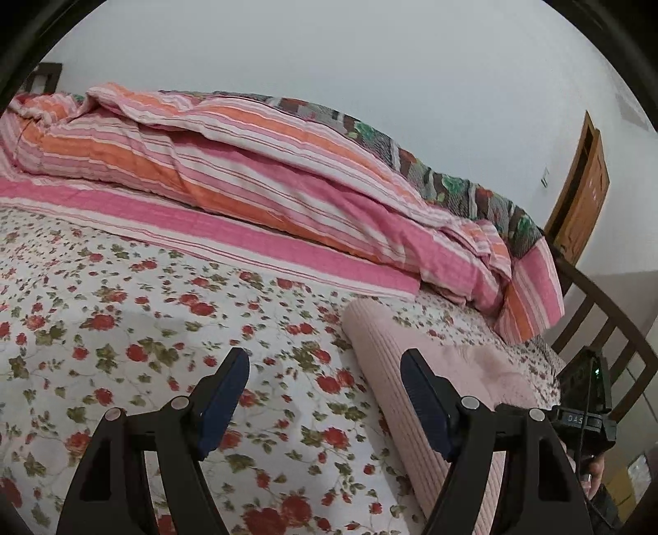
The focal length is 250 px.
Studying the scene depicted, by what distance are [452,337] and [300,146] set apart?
0.411m

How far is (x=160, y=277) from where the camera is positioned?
0.234m

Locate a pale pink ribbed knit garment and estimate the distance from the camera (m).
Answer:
(382,355), 0.228 m

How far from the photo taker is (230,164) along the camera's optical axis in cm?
32.7

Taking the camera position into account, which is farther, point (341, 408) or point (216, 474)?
point (341, 408)

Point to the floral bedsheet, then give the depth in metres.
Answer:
(123, 321), 0.164 metres

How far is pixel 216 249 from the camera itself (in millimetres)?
318

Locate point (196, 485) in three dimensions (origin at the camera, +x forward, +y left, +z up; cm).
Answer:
(4.0, 3.1, -4.7)

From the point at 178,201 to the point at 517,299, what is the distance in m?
0.789

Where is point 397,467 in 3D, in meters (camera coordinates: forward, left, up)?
(0.157, -0.058, -0.144)

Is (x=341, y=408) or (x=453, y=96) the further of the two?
(x=453, y=96)

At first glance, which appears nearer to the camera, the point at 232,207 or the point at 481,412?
the point at 481,412

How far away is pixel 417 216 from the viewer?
0.447 meters

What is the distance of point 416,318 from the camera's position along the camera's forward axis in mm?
413

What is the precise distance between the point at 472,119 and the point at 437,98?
0.157 metres

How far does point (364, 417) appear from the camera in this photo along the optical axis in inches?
7.79

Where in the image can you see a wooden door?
(580, 198)

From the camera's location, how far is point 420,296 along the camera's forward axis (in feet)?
1.705

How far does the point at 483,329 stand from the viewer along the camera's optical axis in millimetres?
524

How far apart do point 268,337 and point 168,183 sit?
0.286 m
